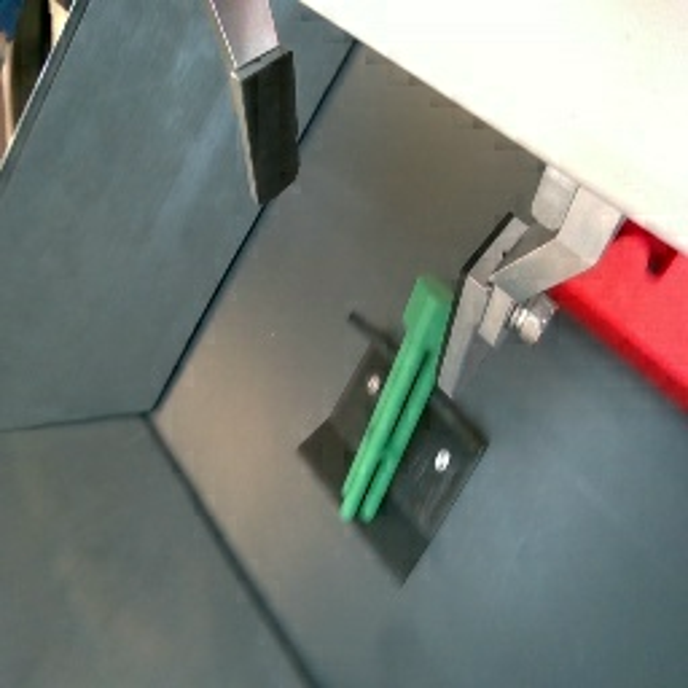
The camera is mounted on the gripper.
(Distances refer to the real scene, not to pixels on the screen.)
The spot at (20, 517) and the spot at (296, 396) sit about 28 cm from each other.
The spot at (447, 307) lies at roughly 26 cm from the camera.
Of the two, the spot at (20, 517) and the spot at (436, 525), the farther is the spot at (20, 517).
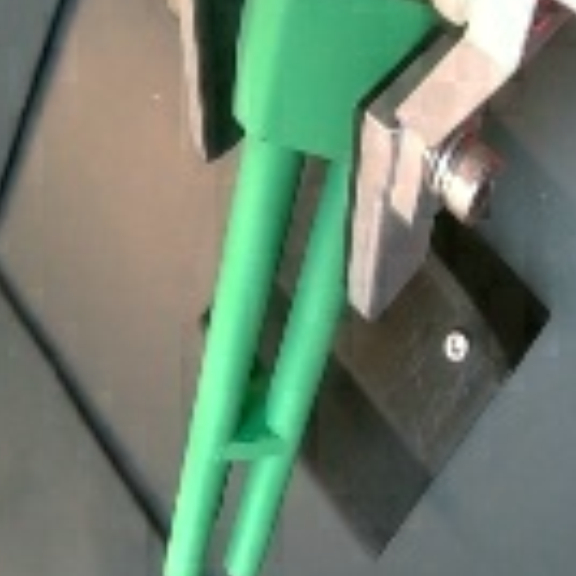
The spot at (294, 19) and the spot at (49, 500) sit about 35 cm from each other.
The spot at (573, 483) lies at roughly 29 cm from the camera.
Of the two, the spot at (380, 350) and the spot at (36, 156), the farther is the spot at (36, 156).
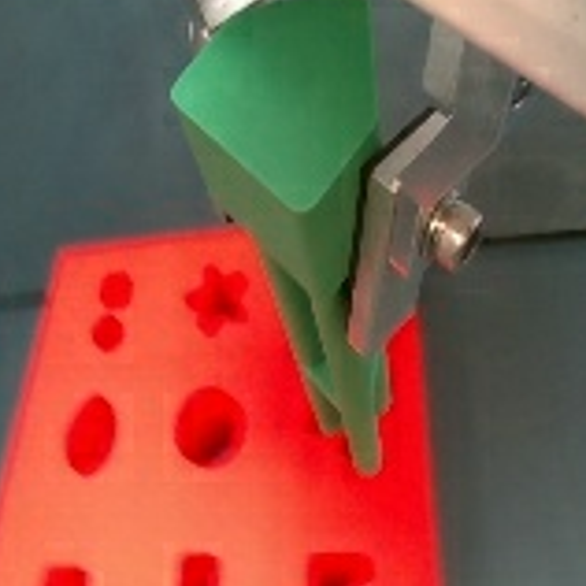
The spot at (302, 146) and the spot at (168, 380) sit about 23 cm from each other.
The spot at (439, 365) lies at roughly 36 cm from the camera.
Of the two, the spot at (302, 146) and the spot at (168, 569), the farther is the spot at (168, 569).
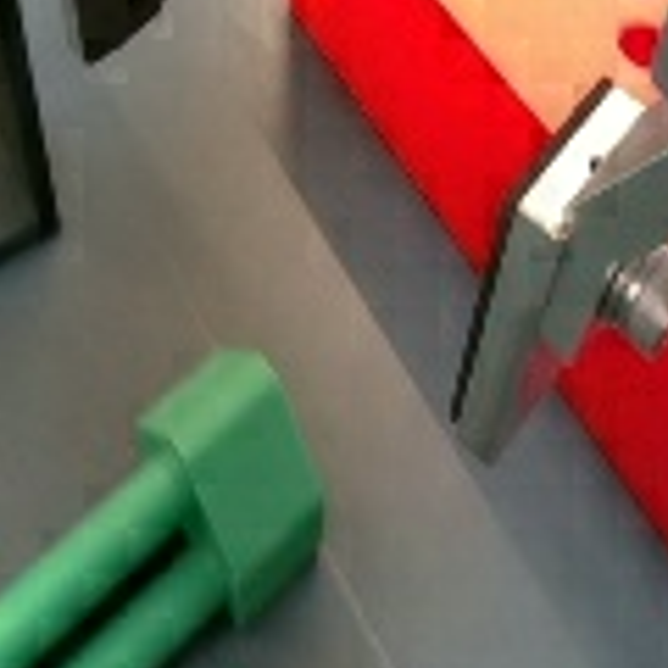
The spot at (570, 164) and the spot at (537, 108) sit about 11 cm from each other.
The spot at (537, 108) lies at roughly 22 cm from the camera.
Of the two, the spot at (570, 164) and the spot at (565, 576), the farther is the spot at (565, 576).
